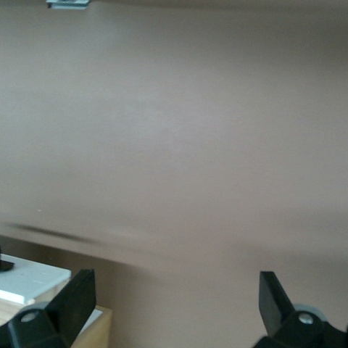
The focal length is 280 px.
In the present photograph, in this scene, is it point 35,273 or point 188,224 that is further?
point 188,224

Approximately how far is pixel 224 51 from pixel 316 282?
375 millimetres

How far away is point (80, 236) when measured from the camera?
0.514 m

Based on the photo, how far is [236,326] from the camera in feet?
1.430

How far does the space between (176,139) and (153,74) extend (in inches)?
4.40

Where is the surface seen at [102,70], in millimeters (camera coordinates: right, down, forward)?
(-120, -175, 487)

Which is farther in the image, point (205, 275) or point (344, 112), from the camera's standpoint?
point (205, 275)

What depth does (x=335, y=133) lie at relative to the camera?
383 mm

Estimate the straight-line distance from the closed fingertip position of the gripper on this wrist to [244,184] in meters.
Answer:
0.284

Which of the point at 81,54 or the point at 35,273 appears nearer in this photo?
the point at 35,273

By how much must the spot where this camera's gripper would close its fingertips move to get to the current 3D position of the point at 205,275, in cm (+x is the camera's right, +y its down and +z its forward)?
(4.8, 10.4, 28.4)

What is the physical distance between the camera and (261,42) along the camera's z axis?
0.408 metres

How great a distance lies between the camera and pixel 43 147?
0.532m

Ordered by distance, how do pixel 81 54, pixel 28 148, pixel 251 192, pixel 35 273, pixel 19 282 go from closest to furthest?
pixel 19 282, pixel 35 273, pixel 251 192, pixel 81 54, pixel 28 148

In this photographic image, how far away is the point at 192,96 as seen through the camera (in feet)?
1.451

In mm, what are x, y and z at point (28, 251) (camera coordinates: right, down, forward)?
(-274, 146, 552)

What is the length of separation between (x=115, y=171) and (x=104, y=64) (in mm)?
181

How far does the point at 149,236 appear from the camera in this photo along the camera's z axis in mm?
473

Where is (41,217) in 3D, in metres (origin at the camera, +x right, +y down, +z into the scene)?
(-0.244, 0.082, 0.540)

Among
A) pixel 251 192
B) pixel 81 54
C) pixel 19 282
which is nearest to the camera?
pixel 19 282

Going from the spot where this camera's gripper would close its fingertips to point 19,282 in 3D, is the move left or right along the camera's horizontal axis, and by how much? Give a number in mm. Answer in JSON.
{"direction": "left", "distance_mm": 186}

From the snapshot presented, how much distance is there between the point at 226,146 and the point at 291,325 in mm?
349

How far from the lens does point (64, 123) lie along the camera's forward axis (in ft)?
1.691

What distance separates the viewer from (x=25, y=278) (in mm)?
355

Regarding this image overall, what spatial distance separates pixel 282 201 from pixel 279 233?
1.88 inches

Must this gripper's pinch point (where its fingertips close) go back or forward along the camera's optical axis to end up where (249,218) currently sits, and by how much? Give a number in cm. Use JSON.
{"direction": "forward", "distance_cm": 26.0}
